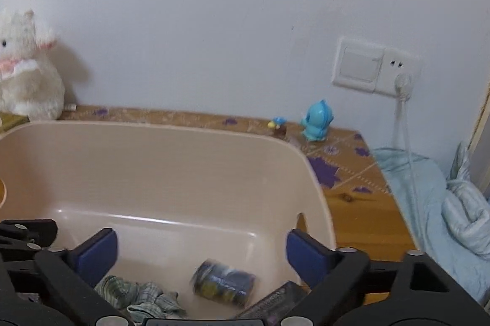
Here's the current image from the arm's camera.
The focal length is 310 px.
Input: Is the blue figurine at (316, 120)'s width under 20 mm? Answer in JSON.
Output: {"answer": false}
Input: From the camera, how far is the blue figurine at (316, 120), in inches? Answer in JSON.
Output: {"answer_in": 19.8}
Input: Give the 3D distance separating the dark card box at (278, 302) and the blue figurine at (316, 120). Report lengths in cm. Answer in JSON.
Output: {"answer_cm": 39.8}
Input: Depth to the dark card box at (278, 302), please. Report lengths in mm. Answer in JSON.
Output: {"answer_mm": 165}
